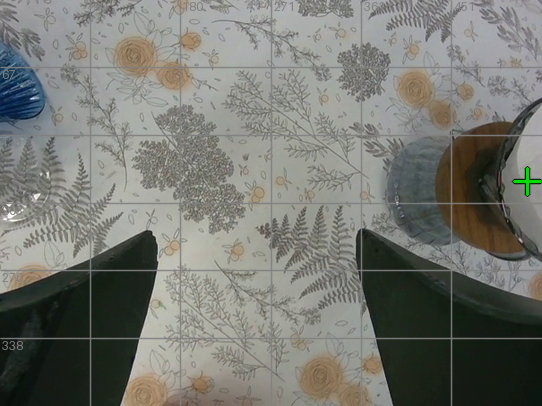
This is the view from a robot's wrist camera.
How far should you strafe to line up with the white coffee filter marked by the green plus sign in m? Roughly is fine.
Right by 0.14 m.

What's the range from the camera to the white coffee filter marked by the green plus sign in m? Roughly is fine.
About 0.18 m.

